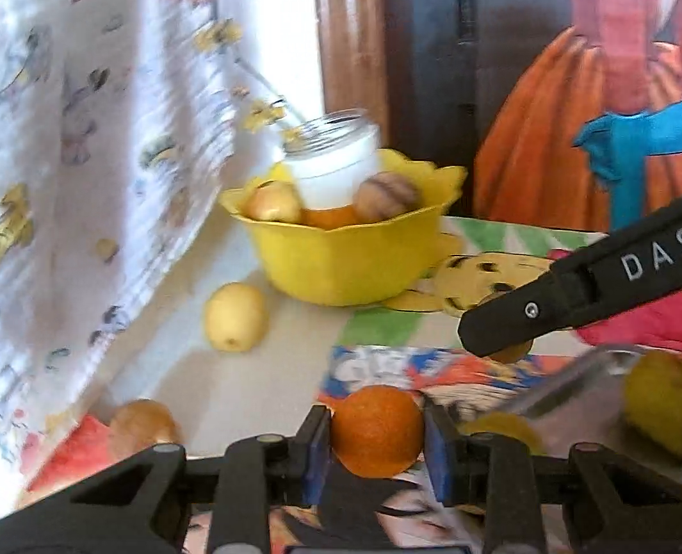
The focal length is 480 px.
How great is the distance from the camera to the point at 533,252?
0.483 metres

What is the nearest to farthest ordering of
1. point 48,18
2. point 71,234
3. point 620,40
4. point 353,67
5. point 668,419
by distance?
point 48,18 < point 668,419 < point 71,234 < point 353,67 < point 620,40

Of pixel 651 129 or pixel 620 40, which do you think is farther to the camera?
pixel 651 129

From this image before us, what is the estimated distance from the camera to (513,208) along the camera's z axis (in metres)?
0.754

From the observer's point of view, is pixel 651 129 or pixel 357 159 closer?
pixel 357 159

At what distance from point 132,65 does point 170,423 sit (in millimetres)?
241

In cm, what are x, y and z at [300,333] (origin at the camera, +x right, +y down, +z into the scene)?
(-3.4, 4.7, 39.7)

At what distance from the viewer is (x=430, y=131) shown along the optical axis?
72.8 cm

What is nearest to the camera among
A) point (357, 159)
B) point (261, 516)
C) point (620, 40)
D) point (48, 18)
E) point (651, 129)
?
point (261, 516)

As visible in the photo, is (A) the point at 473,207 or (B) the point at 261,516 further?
(A) the point at 473,207

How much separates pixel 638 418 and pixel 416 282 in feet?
0.831

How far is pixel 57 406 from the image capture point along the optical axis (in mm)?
240

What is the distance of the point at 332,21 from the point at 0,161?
407 mm

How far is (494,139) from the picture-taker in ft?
2.321

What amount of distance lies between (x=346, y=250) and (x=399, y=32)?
47.2 centimetres

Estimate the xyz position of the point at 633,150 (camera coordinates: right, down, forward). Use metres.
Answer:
(0.470, -0.214, 0.649)

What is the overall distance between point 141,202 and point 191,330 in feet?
0.452

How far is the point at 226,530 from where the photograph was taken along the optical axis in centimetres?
6.4

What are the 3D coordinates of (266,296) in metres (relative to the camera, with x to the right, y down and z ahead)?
(-0.072, 0.019, 0.453)

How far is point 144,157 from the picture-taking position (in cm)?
30.6

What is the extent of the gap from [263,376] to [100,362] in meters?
0.126

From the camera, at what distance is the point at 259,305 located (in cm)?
37.6

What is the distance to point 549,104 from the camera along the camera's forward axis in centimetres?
65.5
